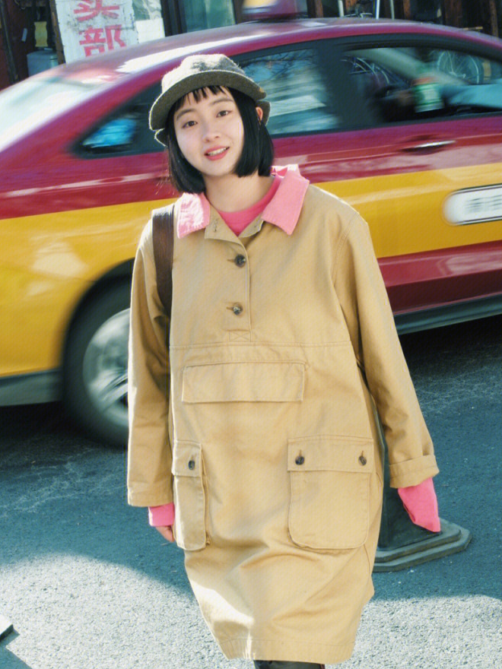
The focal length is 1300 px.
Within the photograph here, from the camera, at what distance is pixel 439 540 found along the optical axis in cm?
447

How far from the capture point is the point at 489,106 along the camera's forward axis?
6210 mm

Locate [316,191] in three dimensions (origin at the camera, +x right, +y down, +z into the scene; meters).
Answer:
(0.13, -0.29, 2.64)

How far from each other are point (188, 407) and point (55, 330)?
2892mm

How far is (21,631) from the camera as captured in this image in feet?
13.6

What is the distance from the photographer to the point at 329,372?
2.57 meters

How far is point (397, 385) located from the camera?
2635 millimetres

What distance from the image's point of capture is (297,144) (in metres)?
5.80

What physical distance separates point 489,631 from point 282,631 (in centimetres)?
155

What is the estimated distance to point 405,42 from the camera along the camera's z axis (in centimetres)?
611

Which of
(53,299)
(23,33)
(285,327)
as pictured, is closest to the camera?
(285,327)

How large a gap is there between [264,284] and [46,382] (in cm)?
304

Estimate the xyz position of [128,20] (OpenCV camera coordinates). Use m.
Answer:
(-1.21, -3.10, 12.88)

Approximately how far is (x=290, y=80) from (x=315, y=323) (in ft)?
11.6

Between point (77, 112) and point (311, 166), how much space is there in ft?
3.48

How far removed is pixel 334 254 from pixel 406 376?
30cm

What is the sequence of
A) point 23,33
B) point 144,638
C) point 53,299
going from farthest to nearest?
point 23,33 > point 53,299 > point 144,638

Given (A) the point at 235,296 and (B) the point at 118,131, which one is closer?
(A) the point at 235,296

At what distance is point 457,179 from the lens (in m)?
6.05

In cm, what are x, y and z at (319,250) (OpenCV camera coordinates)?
(14, -17, 257)

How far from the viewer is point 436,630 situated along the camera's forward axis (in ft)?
12.8

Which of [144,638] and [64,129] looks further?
[64,129]
